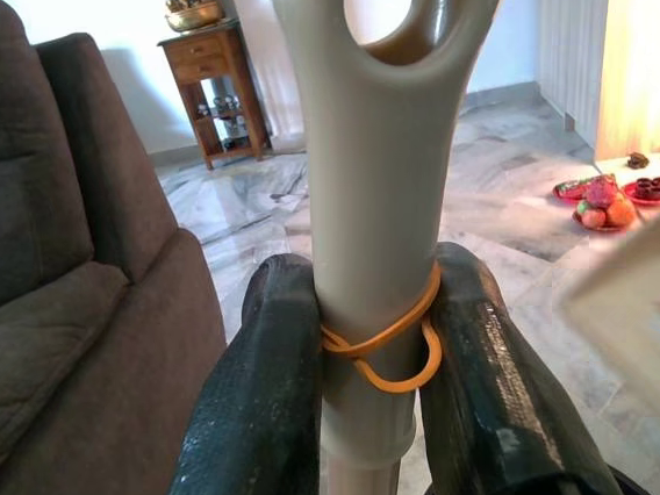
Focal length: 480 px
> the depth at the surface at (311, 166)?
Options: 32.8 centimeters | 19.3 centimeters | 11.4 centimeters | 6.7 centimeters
6.7 centimeters
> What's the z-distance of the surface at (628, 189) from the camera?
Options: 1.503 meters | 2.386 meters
1.503 meters
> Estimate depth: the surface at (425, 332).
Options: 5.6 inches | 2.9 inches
2.9 inches
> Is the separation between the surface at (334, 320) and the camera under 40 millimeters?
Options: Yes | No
No
